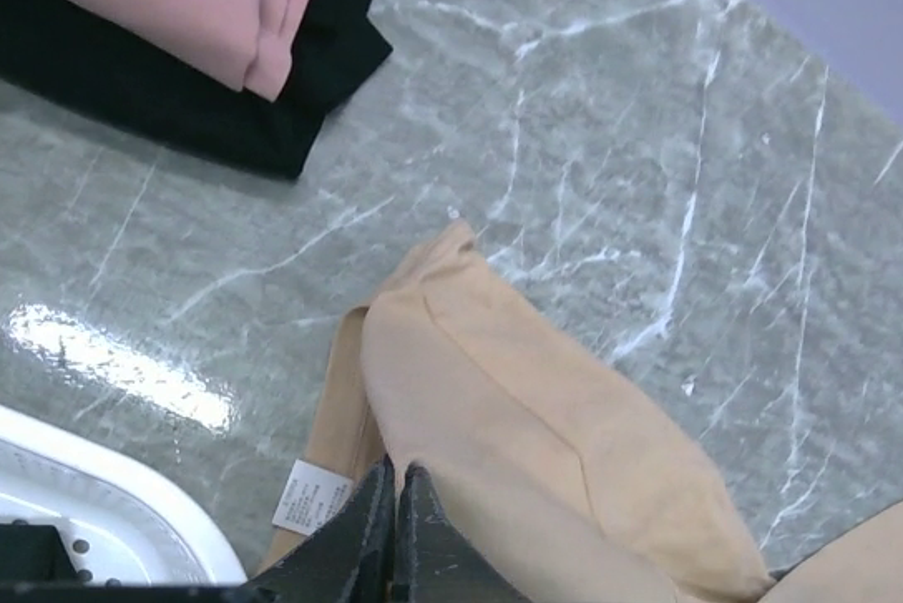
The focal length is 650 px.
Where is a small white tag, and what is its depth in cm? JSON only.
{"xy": [316, 492], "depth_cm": 30.6}
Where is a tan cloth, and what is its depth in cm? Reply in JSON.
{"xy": [561, 472], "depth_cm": 32.4}
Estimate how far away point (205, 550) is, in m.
0.204
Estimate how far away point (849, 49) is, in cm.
46.6
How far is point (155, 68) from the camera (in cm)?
26.7
